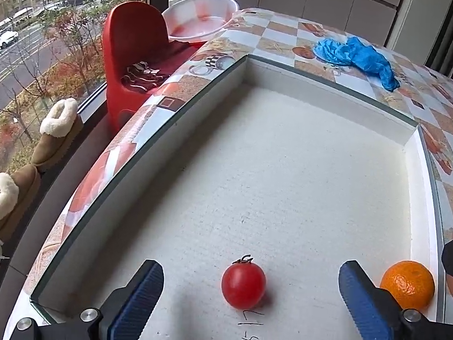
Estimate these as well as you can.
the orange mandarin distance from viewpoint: 5in.
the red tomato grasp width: 1in.
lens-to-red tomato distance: 5in.
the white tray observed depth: 8in.
